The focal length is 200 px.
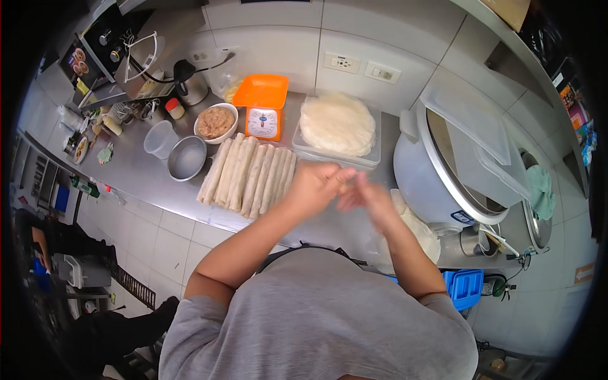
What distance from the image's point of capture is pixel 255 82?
0.535 metres

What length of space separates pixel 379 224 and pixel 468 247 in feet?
1.907

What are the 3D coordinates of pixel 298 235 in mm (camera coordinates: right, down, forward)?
(-31, 155, 726)

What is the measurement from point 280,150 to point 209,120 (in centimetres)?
29.2

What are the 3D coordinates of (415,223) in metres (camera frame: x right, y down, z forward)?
(0.348, 0.093, 0.549)

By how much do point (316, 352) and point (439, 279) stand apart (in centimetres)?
31.0

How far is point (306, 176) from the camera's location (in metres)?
0.267

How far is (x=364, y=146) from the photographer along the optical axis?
0.629 meters

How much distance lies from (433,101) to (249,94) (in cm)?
51.5

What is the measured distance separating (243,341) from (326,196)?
0.690ft

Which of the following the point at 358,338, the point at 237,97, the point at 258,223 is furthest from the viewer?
the point at 237,97

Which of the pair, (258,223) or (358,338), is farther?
(258,223)

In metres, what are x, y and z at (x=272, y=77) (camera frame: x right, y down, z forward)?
(-0.107, -0.370, 0.528)

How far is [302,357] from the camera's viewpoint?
139 mm

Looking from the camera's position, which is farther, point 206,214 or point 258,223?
point 206,214

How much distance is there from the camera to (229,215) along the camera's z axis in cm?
57.9

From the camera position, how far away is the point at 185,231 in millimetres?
1399

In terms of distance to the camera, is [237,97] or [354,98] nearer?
[237,97]

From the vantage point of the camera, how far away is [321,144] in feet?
2.052

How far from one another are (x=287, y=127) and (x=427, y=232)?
60.5 centimetres

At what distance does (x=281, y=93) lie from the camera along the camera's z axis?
0.525m

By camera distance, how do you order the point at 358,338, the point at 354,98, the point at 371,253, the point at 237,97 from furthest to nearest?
1. the point at 354,98
2. the point at 371,253
3. the point at 237,97
4. the point at 358,338

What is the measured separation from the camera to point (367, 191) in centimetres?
31.7
